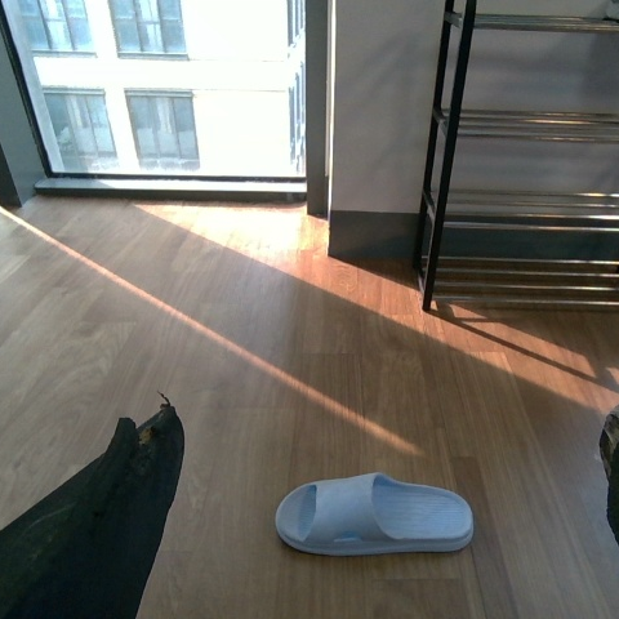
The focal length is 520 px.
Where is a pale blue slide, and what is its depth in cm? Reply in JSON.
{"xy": [363, 515], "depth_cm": 61.1}
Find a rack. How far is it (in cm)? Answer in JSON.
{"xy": [489, 286], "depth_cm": 114.3}
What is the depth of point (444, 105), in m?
1.069
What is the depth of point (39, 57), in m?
1.553
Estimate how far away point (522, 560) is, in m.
0.604
